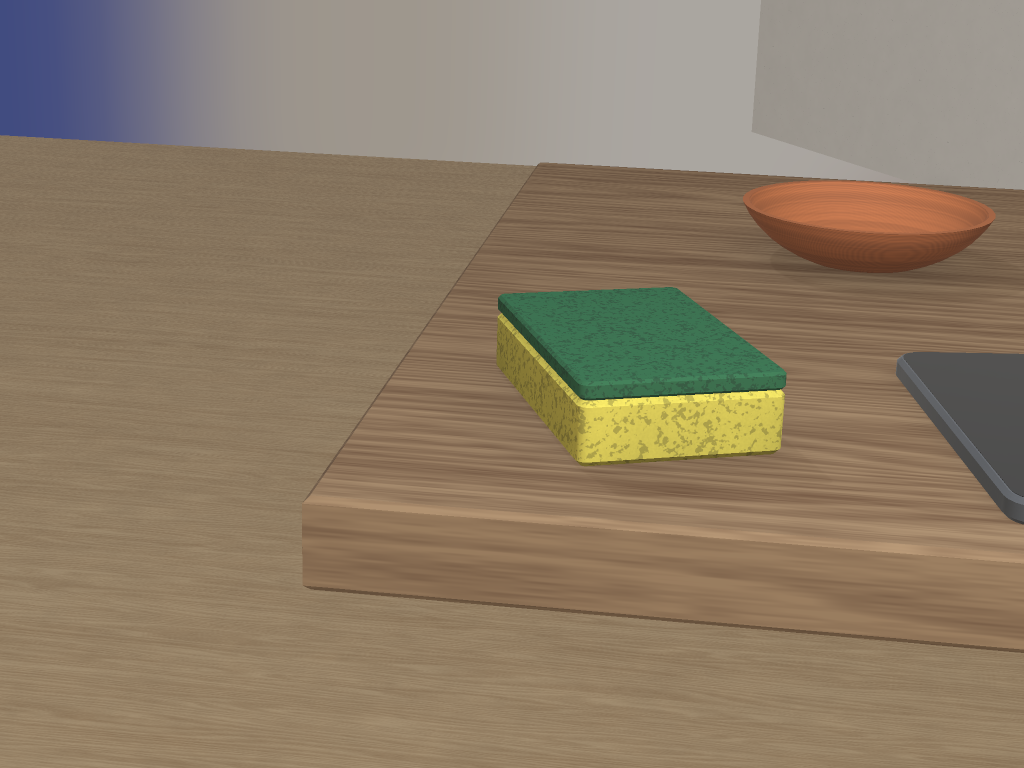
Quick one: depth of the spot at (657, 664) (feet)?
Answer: Approx. 7.3 feet
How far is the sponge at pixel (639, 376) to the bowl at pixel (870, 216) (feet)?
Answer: Approx. 1.1 feet
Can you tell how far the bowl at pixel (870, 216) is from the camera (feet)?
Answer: Approx. 2.8 feet
